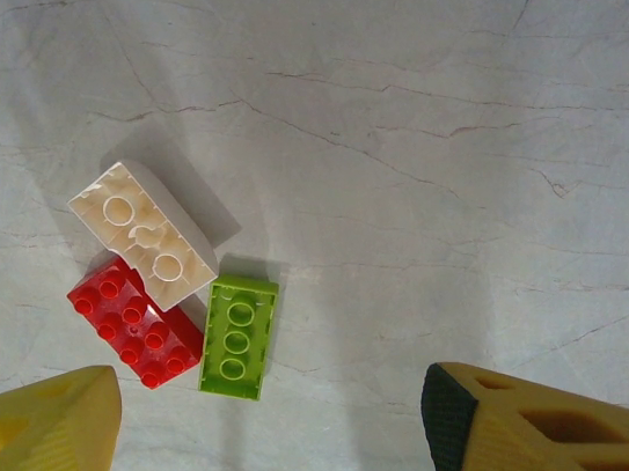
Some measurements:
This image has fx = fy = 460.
Taking the top-left corner as the origin, which would have the minimum y pixel coordinate, the red brick at x=137, y=326 or the pale brick at x=143, y=234?
Options: the red brick | the pale brick
=> the pale brick
Measuring the red brick at x=137, y=326's sideways offset from the gripper along the camera's left-to-right axis, is it positive or negative?
Options: positive | negative
=> negative
Assuming grippers parked at each side edge of the image and the closer one picks things up, will the right gripper pick up the pale brick at x=143, y=234?
Options: no | yes
=> no
Suppose the gripper picks items starting from the bottom of the frame and working up. Which of the pale brick at x=143, y=234 or the green brick at x=238, y=337 does it pick first?
Options: the green brick | the pale brick
=> the green brick
Would a block dropped immediately to the image-right of the red brick at x=137, y=326 crowd the space between the red brick at x=137, y=326 and the green brick at x=238, y=337?
Options: no | yes
=> yes
A list of the two items meant to run from right to left was accidentally written left to right. Which item heads that mistaken list, the green brick at x=238, y=337 or the pale brick at x=143, y=234?
Options: the pale brick | the green brick
=> the pale brick
